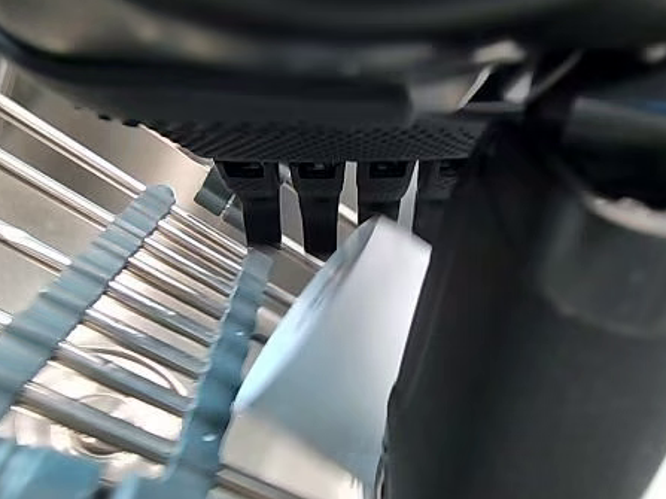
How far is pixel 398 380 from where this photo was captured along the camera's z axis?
65 mm

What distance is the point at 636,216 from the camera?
1.63 inches

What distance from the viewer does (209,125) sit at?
0.073m

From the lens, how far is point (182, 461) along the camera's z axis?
0.230ft

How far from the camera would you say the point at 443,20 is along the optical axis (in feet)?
0.146

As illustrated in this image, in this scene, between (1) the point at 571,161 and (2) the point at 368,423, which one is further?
(2) the point at 368,423

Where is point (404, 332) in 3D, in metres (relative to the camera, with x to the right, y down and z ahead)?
(0.015, 0.017, 0.093)

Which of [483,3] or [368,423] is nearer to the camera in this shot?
[483,3]

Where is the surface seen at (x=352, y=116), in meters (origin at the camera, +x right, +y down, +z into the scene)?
(0.002, -0.016, 0.057)

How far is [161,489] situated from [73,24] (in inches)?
2.32

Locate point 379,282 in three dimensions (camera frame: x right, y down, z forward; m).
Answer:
(0.010, 0.007, 0.096)

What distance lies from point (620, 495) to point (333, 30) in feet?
0.211

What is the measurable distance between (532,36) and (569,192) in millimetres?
16

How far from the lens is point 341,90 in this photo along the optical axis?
0.052 m

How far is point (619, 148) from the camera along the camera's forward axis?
46 mm

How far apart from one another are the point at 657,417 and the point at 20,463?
0.247 ft

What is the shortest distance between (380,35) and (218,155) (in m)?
0.051

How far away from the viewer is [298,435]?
0.096 meters

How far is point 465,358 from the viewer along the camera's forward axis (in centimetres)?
5.2

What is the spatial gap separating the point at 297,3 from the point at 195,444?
0.070m

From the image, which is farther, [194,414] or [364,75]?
[194,414]
